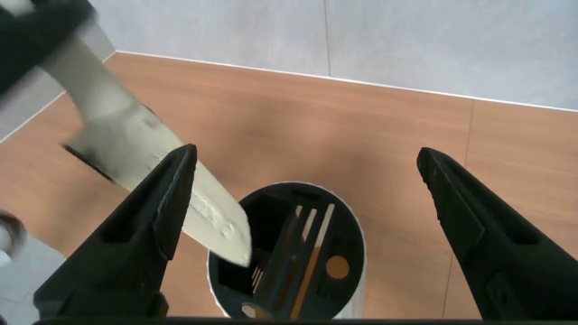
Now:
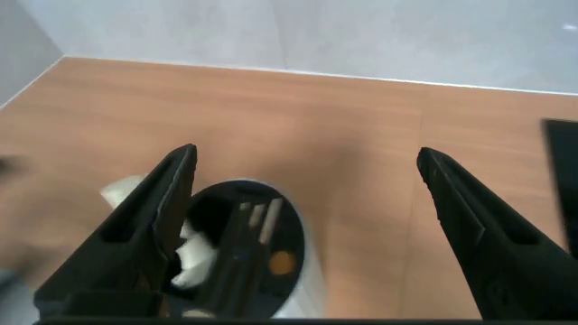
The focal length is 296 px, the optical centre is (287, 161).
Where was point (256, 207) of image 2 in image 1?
[313, 210]
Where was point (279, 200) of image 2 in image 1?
[336, 205]
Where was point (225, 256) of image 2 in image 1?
[281, 257]
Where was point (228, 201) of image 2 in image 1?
[285, 202]
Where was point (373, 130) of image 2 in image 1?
[416, 142]
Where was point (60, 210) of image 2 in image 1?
[107, 197]
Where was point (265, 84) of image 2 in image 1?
[306, 89]
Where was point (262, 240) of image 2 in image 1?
[318, 243]
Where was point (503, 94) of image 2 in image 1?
[558, 114]
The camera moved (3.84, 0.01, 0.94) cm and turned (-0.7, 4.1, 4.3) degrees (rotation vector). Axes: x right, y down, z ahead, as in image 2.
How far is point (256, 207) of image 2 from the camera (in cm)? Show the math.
Match in image 1: (313, 210)
Lens distortion: small
Corrected for the turn = (313, 210) rotated by (0.7, -4.1, -4.3) degrees = (295, 205)
Shift in x = 295 - 256 = 39 px
Pixels from centre = 295 - 287 = 8 px
Depth = (focal length · move right - pixels from centre · move ahead) / shift = (296 · 3.84 - 8 · 0.94) / 39 = (1136.64 - 7.52) / 39 = 1129.12 / 39 = 29.0 cm
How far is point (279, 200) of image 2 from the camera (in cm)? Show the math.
Match in image 1: (336, 205)
Lens distortion: small
Corrected for the turn = (336, 205) rotated by (0.7, -4.1, -4.3) degrees = (317, 198)
Shift in x = 317 - 279 = 38 px
Pixels from centre = 317 - 287 = 30 px
Depth = (focal length · move right - pixels from centre · move ahead) / shift = (296 · 3.84 - 30 · 0.94) / 38 = (1136.64 - 28.2) / 38 = 1108.44 / 38 = 29.2 cm
